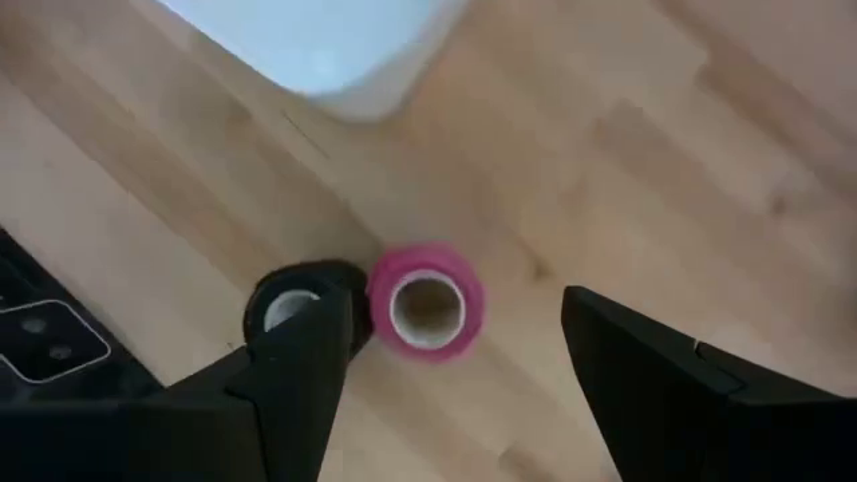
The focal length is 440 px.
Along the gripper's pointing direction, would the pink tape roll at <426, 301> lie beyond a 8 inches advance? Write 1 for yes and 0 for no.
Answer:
0
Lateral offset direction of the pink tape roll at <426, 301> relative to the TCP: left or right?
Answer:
left
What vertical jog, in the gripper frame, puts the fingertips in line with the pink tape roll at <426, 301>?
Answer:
2.0 inches down
